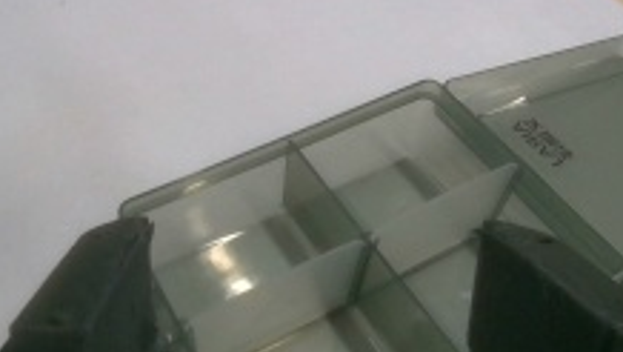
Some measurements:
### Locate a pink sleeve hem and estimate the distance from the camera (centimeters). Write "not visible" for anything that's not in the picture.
not visible

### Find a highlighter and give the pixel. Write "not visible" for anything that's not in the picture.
not visible

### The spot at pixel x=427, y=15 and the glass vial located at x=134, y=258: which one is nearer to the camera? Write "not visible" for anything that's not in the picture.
not visible

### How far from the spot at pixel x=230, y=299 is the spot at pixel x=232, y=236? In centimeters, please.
about 6.3cm

